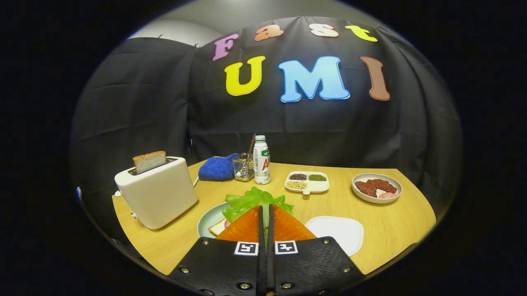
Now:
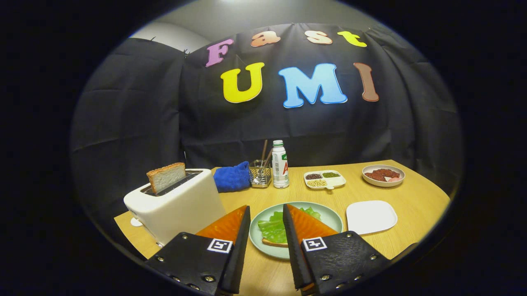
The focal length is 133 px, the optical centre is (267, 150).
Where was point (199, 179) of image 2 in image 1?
[170, 165]
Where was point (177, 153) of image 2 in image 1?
[183, 141]
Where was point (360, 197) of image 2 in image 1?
[335, 210]
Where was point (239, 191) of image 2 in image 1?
[222, 181]
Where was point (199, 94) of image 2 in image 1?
[205, 86]
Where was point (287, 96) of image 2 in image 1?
[285, 90]
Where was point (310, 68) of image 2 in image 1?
[312, 61]
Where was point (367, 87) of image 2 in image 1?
[376, 84]
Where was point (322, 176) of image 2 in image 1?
[307, 177]
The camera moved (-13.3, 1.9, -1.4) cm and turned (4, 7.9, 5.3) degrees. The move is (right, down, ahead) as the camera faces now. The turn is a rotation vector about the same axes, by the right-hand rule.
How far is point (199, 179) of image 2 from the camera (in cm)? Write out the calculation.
Match in image 1: (170, 165)
Lens distortion: too large to triangulate
Depth ≈ 23.3 cm
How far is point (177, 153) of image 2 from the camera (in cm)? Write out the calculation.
Match in image 1: (183, 141)
Lens distortion: too large to triangulate
Depth ≈ 84.6 cm
